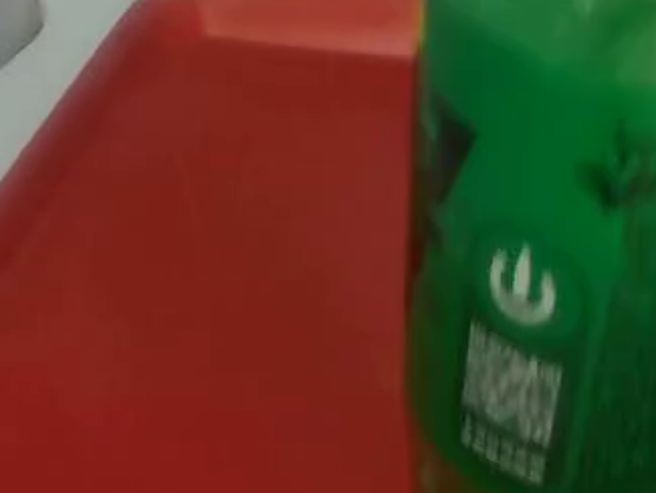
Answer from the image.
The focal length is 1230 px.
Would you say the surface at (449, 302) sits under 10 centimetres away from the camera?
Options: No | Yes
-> No
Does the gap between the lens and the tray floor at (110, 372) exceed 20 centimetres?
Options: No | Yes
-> Yes
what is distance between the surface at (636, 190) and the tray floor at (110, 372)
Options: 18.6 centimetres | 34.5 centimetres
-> 18.6 centimetres
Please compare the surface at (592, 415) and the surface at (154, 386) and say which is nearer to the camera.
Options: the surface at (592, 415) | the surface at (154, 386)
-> the surface at (592, 415)
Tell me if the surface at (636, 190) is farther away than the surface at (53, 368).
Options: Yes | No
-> No
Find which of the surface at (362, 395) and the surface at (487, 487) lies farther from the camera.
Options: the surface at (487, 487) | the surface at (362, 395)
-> the surface at (362, 395)
